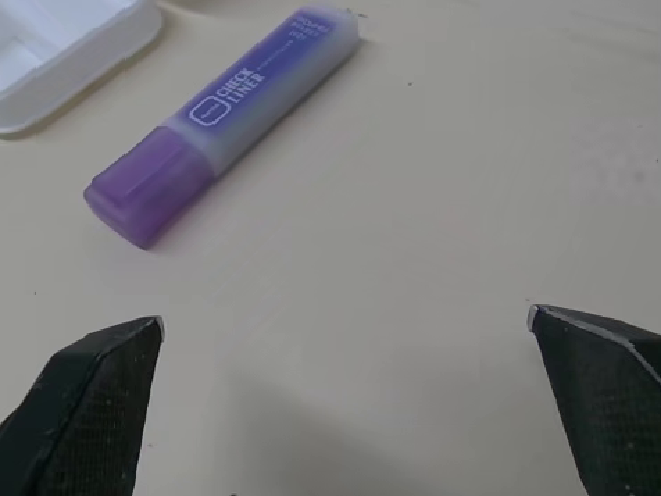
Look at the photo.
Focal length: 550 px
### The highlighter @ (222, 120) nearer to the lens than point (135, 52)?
yes

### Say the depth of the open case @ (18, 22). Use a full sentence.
The open case @ (18, 22) has a depth from the camera of 22.8 centimetres.

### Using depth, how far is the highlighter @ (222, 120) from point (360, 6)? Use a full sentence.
The distance from the highlighter @ (222, 120) to point (360, 6) is 8.1 centimetres.

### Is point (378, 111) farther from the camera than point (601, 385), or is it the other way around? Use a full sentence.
From the camera's viewpoint, the farther of point (378, 111) and point (601, 385) is point (378, 111).

